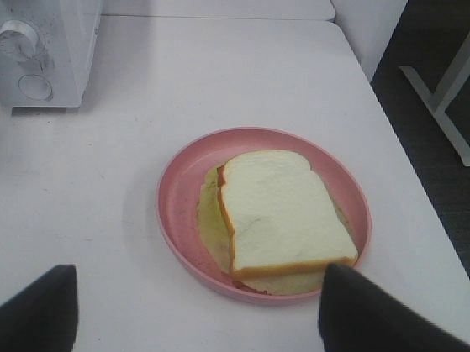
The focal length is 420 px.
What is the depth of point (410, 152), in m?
1.524
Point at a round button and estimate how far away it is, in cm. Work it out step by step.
Position in the image: (35, 87)
Endpoints: (19, 87), (51, 87)
Size in the image = 51 - 19 = 32 px
Actual size: about 3.5 cm
Distance = focal length * actual size / size in the image = 420 * 3.5 / 32 = 45.9 cm
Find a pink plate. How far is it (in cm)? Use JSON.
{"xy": [182, 176], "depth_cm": 45.1}
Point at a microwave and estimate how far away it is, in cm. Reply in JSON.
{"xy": [28, 49], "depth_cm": 42.6}
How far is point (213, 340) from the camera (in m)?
0.352
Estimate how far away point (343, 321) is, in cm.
10.6
